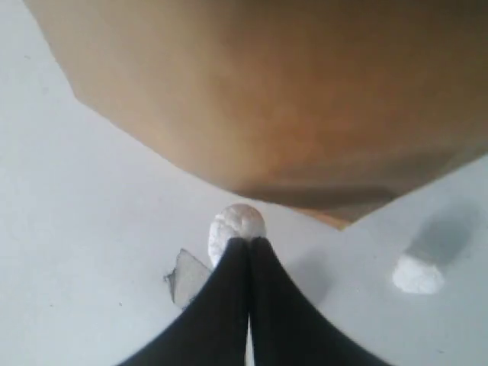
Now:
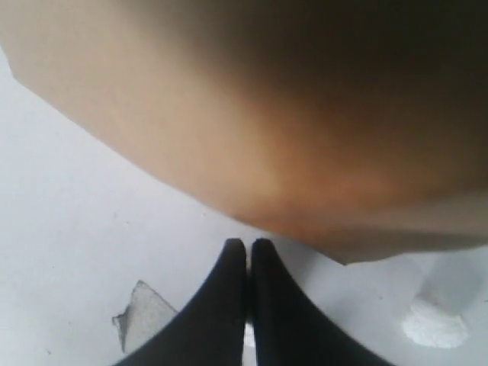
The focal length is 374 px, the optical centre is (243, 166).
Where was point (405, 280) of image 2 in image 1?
[394, 242]
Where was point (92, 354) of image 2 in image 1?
[150, 304]
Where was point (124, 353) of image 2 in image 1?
[174, 303]
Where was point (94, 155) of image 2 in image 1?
[141, 156]
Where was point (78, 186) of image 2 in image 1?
[132, 180]
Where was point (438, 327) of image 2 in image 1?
[419, 276]
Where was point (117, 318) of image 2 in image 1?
[167, 277]
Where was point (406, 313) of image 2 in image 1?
[395, 267]
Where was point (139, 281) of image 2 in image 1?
[182, 249]
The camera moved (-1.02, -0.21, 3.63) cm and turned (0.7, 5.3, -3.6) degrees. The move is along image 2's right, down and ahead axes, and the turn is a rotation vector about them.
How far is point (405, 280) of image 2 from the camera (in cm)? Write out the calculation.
Match in image 1: (394, 242)
Lens distortion: small
With the camera's turn undone = (394, 242) rotated by (-0.7, -5.3, 3.6) degrees = (350, 252)
Parallax in x = 350 - 405 = -55 px
Pixels from centre = 350 - 243 = 107 px
Depth = (focal length · move right - pixels from centre · move ahead) / parallax = (374 · (-1.02) - 107 · 3.63) / (-55) = (-381.48 - 388.41) / (-55) = -769.89 / (-55) = 14.0 cm
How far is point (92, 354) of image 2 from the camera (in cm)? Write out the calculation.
Match in image 1: (150, 304)
Lens distortion: small
With the camera's turn undone = (150, 304) rotated by (-0.7, -5.3, 3.6) degrees = (103, 306)
Parallax in y = 306 - 354 = -48 px
Pixels from centre = 306 - 166 = 140 px
Depth = (focal length · move down - pixels from centre · move ahead) / parallax = (374 · (-0.21) - 140 · 3.63) / (-48) = (-78.54 - 508.2) / (-48) = -586.74 / (-48) = 12.2 cm
